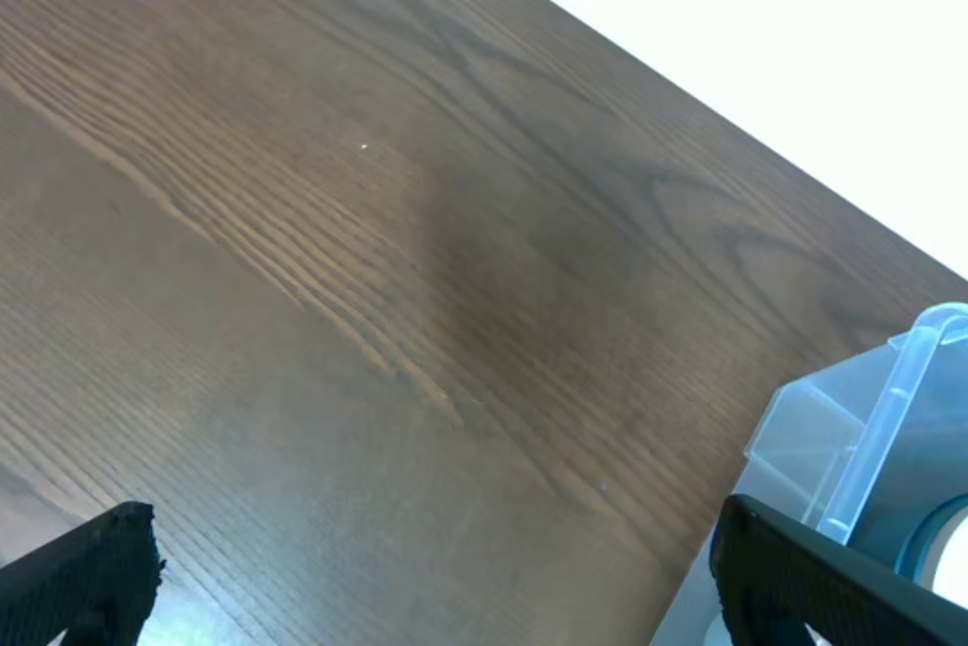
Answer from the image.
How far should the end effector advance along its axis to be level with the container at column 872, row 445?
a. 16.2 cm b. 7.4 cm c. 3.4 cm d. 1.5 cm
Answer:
a. 16.2 cm
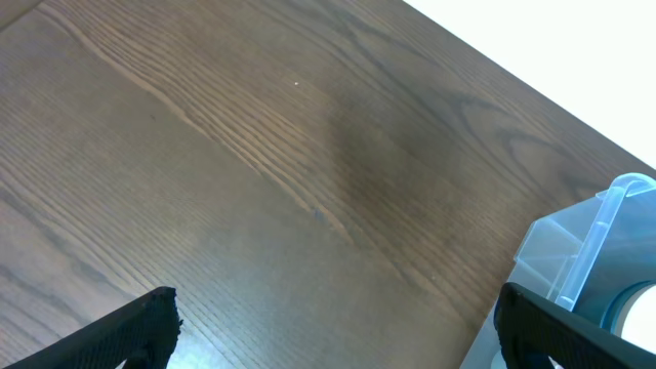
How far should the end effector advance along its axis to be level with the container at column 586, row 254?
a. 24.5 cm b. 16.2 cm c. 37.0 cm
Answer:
b. 16.2 cm
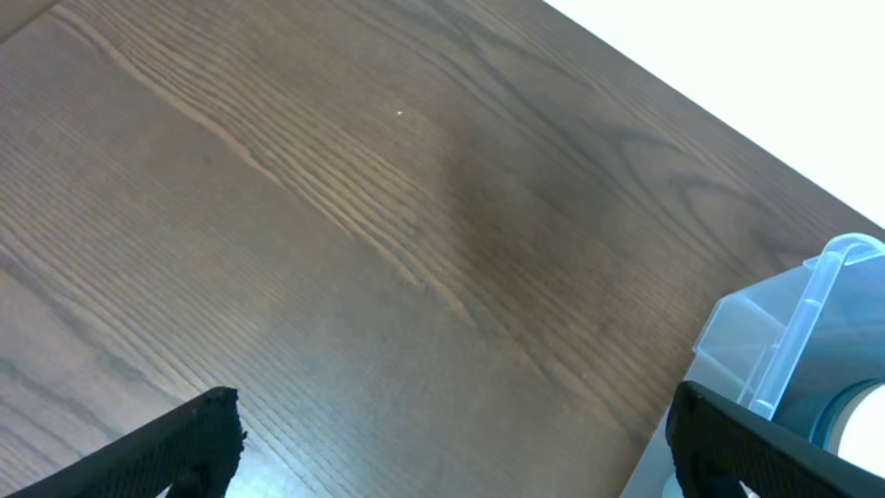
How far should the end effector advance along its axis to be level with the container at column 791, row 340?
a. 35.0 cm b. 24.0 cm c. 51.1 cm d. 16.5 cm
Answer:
d. 16.5 cm
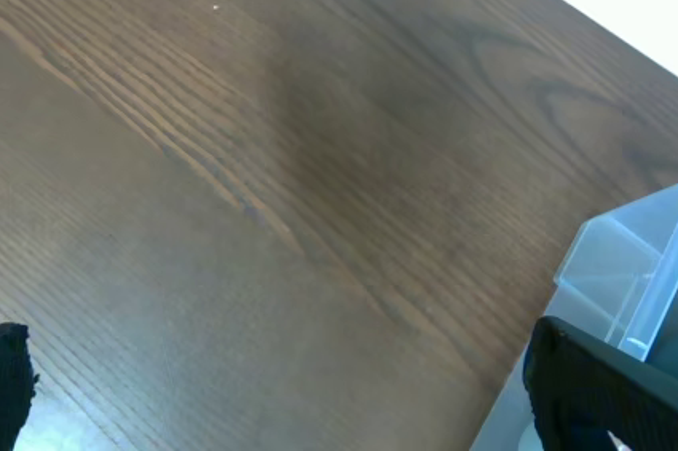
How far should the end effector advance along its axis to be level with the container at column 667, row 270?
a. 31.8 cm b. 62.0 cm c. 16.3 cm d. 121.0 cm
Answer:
c. 16.3 cm
